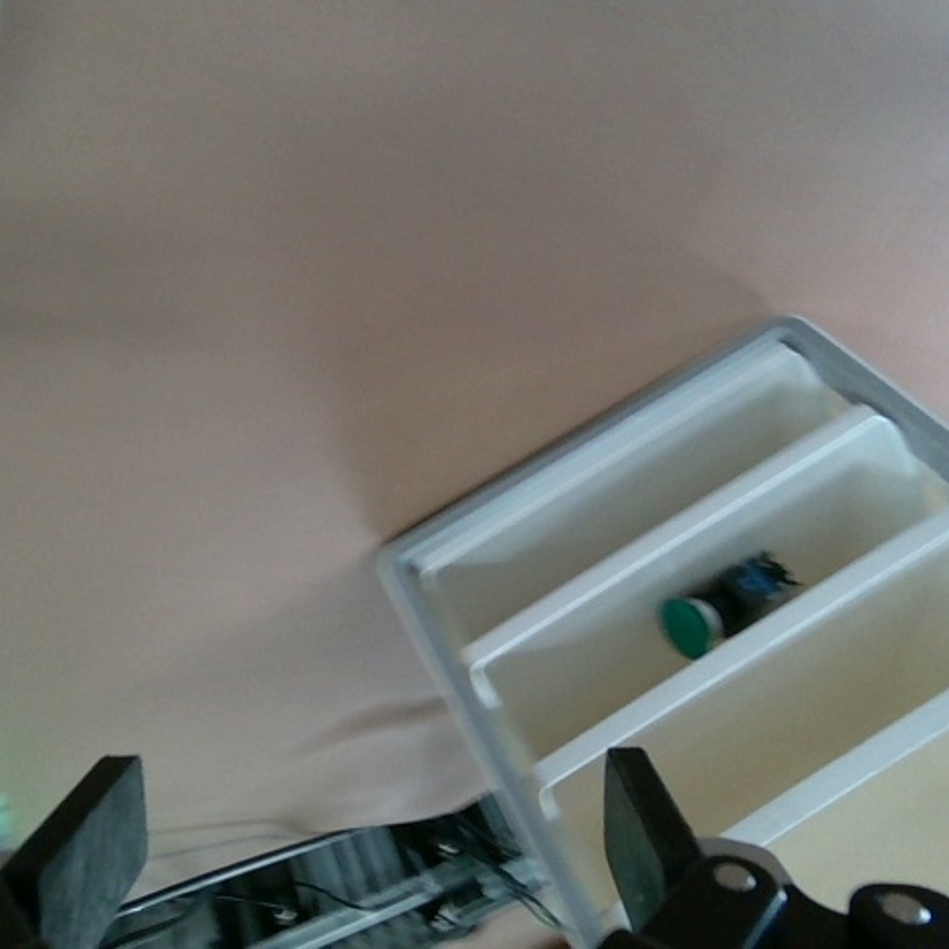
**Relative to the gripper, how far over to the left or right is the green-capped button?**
Centering the tool tip on the green-capped button calls for a sideways translation of 16.6 cm to the right.

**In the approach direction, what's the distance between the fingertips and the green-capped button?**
Projected onto the approach axis, the distance from the fingertips to the green-capped button comes to 27.8 cm.

